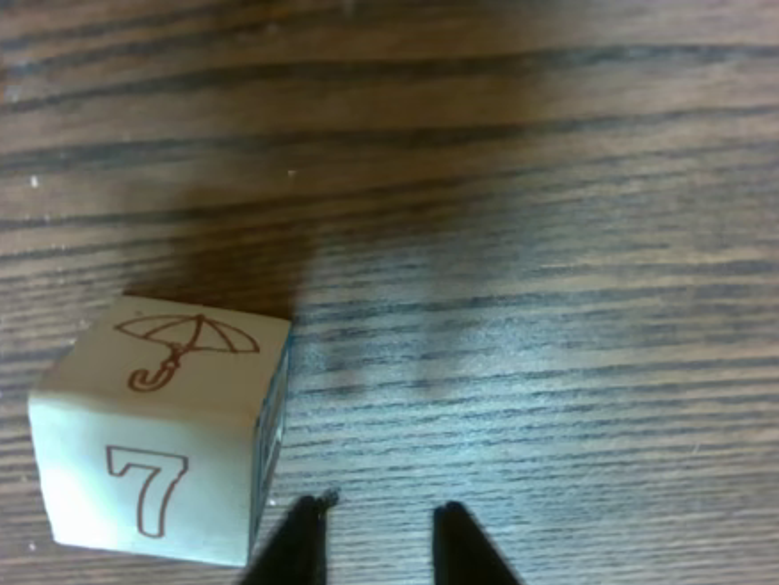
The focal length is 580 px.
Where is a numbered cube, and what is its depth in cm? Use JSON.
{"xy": [159, 400], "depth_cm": 7.9}
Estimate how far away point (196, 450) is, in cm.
8.0
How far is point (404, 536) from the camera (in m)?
0.13
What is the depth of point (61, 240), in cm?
9.7
